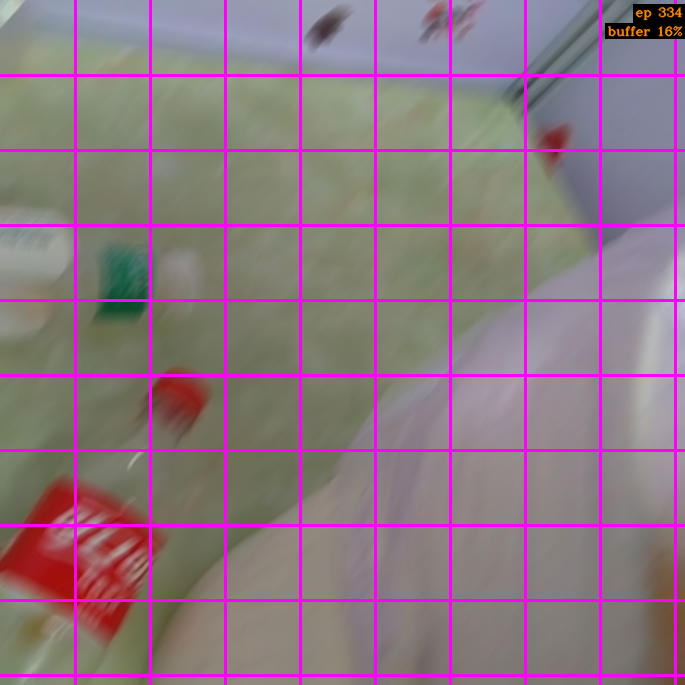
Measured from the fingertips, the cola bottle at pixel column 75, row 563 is 20.6 centimeters away.
